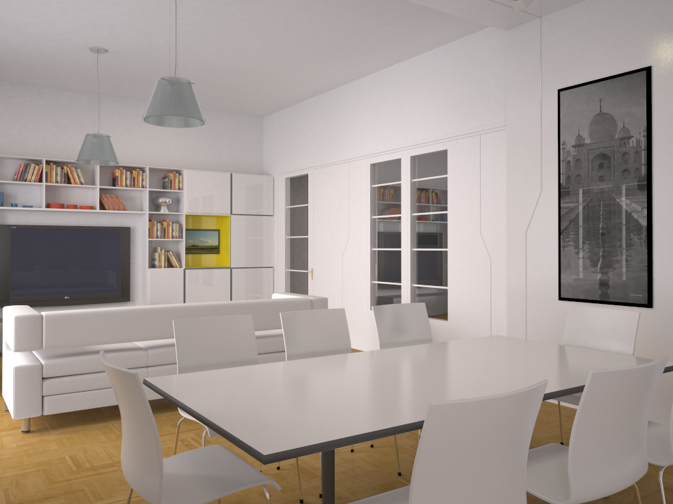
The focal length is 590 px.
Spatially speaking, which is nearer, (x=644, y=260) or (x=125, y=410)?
(x=125, y=410)

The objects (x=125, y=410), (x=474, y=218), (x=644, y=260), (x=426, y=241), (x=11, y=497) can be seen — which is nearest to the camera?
(x=125, y=410)

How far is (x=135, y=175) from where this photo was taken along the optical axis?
8364 millimetres

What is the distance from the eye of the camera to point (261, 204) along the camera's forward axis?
370 inches

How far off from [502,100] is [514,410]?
180 inches

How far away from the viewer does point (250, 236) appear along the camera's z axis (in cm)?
929

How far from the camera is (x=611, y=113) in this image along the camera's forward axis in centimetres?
456

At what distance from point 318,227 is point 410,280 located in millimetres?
2085

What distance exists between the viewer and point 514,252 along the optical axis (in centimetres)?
536

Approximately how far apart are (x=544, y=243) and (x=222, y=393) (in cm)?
356

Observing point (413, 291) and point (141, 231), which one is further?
point (141, 231)

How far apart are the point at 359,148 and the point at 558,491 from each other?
5.93m

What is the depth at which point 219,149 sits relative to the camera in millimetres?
9402

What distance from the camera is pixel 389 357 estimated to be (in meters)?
3.23

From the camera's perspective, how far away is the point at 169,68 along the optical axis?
712 cm

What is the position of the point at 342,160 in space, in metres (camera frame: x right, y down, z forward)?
(0.08, -1.22, 7.85)

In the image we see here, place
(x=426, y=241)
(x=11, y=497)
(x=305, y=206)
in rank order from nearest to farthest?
(x=11, y=497)
(x=426, y=241)
(x=305, y=206)

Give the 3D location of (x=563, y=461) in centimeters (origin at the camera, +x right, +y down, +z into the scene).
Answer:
(90, 83, 236)

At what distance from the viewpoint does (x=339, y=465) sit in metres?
3.61

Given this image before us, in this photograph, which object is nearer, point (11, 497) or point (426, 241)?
point (11, 497)

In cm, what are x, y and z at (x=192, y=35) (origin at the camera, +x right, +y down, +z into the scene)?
(-148, -223, 602)

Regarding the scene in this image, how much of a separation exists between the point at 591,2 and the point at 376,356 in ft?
11.4

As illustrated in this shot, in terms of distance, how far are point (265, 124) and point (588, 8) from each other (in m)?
5.97
